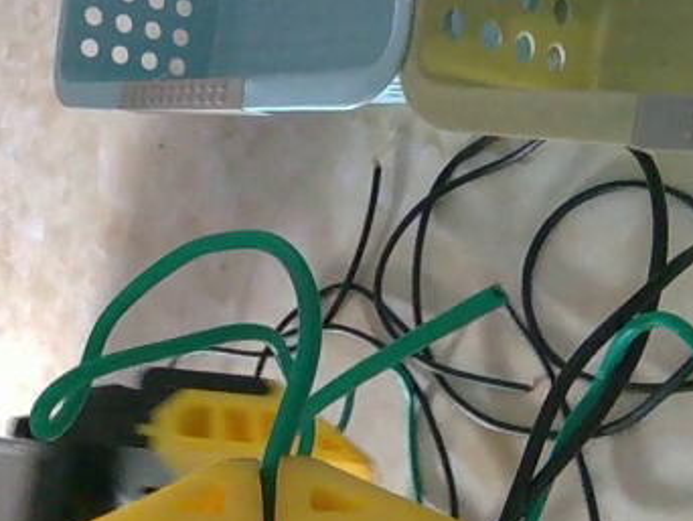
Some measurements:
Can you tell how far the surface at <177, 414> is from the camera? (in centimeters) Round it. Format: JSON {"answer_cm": 22}
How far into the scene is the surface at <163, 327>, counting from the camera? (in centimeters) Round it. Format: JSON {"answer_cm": 42}
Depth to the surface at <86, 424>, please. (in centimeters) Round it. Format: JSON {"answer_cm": 21}
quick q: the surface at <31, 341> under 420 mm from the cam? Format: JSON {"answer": false}
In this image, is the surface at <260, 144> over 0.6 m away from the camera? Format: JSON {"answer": false}
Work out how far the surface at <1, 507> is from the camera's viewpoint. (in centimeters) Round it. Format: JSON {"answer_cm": 14}
